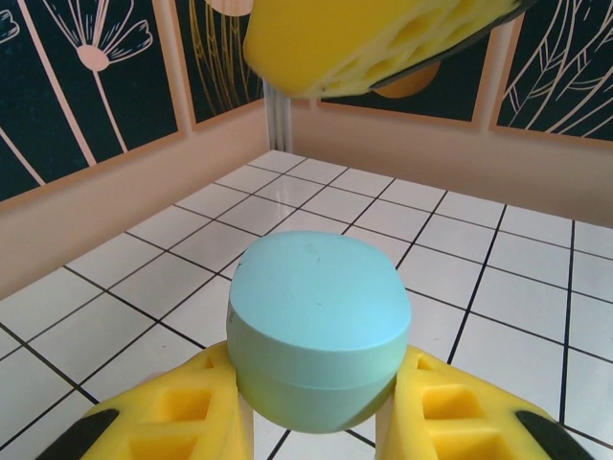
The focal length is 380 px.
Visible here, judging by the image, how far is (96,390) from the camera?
0.363 metres

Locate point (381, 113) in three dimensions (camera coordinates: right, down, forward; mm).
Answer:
(154, -237, 755)

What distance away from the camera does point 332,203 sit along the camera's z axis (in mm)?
658

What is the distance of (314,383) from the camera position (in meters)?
0.068

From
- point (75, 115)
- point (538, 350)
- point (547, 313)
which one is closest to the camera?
point (538, 350)

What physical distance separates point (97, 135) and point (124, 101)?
0.068 m

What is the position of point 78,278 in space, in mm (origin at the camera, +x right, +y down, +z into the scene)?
(-303, 62, 503)

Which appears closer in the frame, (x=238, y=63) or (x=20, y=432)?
(x=20, y=432)

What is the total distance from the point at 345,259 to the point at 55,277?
0.541m

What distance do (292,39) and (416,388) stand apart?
0.069m

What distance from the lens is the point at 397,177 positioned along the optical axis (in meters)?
0.798

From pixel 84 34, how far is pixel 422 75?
536 millimetres

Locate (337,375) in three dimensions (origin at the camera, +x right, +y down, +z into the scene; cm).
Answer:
(0.6, 2.5, 6.7)

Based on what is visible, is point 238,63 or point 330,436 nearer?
point 330,436

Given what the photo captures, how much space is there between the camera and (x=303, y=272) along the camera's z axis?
0.082m

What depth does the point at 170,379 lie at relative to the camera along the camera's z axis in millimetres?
71

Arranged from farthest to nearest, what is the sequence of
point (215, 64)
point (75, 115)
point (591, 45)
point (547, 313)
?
1. point (215, 64)
2. point (591, 45)
3. point (75, 115)
4. point (547, 313)

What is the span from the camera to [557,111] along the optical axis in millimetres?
603

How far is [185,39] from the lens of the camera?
2.019 ft

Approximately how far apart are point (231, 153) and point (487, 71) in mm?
496

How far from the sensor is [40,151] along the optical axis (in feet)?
1.559

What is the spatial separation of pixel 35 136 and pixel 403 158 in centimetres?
61.8

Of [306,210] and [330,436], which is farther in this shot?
[306,210]
